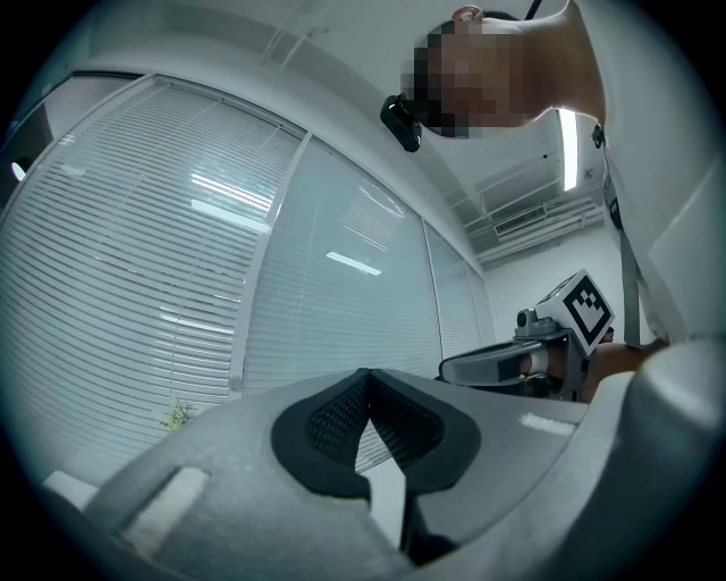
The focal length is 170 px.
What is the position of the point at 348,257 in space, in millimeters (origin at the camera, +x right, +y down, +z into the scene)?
(-66, -139, 726)

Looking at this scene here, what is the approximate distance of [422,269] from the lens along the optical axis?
3.729ft

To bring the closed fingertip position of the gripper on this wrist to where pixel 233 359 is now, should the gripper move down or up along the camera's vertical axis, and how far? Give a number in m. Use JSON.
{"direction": "down", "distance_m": 0.124}

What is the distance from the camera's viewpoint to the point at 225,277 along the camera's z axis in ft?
1.310

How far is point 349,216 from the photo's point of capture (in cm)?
80.6

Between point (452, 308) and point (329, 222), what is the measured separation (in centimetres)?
115.3

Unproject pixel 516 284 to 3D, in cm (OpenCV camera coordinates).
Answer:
(260.9, -8.7, 236.0)

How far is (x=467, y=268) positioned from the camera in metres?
2.067

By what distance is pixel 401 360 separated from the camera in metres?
0.756

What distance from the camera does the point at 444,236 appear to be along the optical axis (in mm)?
1679

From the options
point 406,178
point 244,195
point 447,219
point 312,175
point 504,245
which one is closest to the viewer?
point 244,195

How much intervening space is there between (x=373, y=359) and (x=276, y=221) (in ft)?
2.088

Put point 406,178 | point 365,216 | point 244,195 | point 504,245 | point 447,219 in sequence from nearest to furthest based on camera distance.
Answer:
point 244,195
point 365,216
point 406,178
point 447,219
point 504,245

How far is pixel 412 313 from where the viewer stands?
0.912m

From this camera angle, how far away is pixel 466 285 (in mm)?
1807

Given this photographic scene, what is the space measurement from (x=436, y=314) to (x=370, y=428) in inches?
31.60

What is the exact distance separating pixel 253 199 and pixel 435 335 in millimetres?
1159

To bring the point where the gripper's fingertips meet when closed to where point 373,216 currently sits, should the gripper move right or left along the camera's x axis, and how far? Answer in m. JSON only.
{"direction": "right", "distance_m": 0.047}

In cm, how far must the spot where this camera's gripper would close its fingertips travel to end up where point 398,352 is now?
71.1

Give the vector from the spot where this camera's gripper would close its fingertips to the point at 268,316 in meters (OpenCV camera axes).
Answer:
(-0.286, 0.024, 0.346)

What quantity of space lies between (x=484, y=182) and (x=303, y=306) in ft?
9.370

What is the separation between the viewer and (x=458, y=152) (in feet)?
5.262

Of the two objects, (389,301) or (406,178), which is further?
(406,178)

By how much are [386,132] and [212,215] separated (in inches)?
86.71

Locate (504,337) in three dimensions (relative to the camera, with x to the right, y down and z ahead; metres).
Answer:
(2.275, 0.786, 2.273)

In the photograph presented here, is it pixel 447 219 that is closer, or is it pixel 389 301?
pixel 389 301
